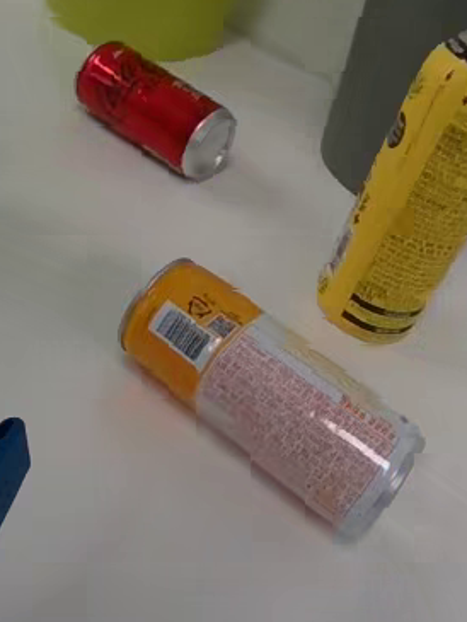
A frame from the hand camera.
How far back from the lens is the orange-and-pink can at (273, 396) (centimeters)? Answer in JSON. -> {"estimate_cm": 27}
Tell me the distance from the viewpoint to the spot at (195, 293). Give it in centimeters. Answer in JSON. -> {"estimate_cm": 29}
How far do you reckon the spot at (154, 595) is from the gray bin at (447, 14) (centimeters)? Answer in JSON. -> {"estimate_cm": 35}
